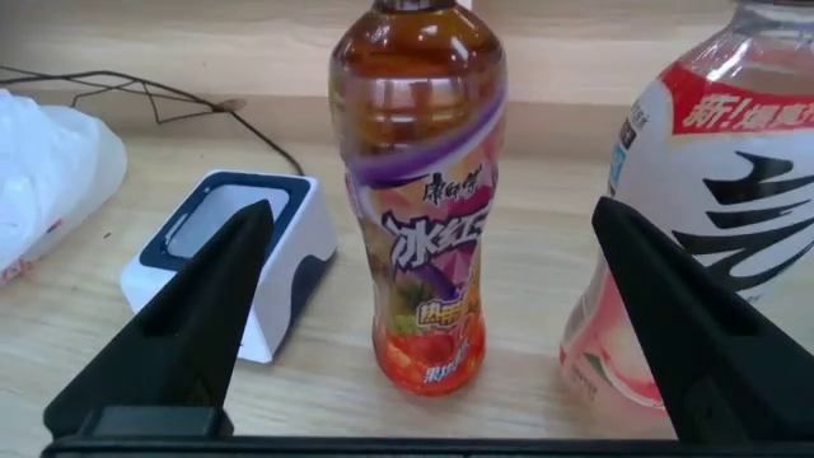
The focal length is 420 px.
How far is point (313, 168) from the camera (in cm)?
43.7
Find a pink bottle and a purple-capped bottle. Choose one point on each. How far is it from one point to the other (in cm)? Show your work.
Pink bottle: at (712, 255), depth ≈ 12.6 cm
Purple-capped bottle: at (413, 191), depth ≈ 14.0 cm
Gap across the image ≈ 9.3 cm
Depth gap = 14.0 - 12.6 = 1.4 cm
Total distance = √(gap across the image² + depth gap²) = √(9.3² + 1.4²) = 9.4 cm
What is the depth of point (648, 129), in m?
0.126
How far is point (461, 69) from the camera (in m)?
0.123
